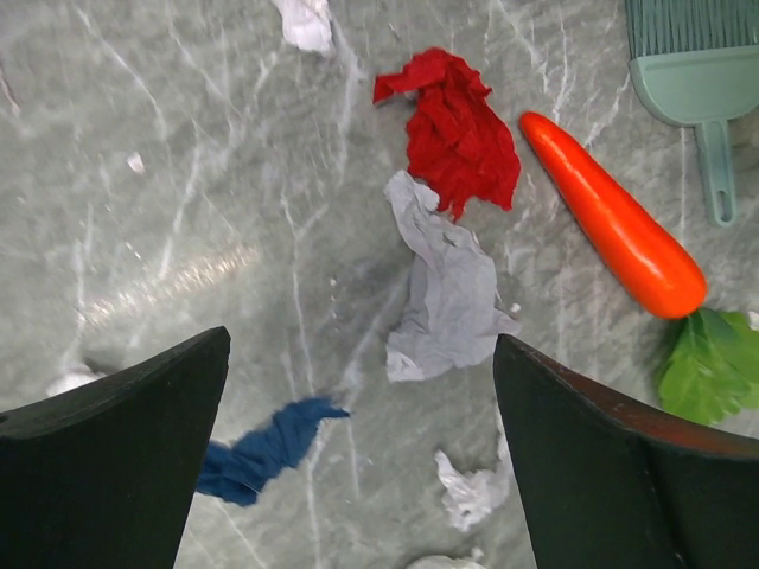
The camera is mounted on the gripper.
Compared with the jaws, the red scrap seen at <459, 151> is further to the right in the image.
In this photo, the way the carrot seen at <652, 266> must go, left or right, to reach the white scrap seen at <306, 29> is left.
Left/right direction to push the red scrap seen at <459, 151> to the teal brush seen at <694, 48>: right.
